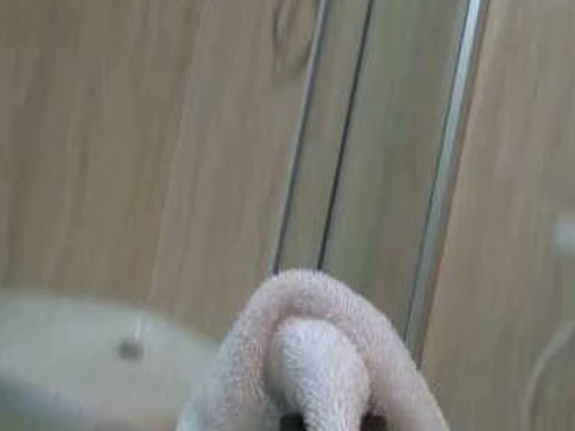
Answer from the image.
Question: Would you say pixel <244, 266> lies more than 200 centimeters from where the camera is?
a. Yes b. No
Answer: b

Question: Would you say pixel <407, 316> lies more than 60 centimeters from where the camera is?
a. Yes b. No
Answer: a

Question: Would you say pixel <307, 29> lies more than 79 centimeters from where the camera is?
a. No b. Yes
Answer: b

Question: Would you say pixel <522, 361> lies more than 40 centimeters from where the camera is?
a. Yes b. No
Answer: a

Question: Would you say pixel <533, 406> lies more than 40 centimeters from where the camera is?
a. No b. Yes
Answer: b

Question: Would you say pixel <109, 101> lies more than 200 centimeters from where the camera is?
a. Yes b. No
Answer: b

